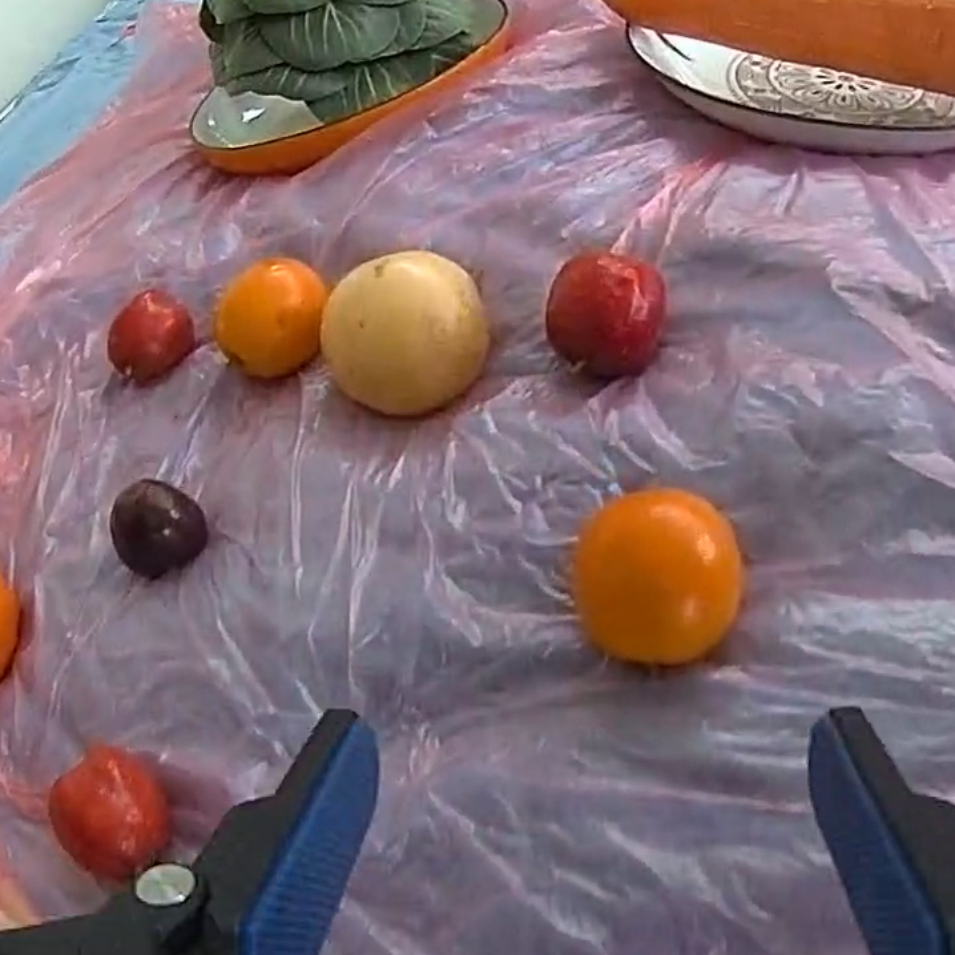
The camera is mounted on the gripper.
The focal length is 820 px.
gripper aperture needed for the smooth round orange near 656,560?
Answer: approximately 3.6 centimetres
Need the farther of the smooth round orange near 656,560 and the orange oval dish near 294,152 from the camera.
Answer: the orange oval dish
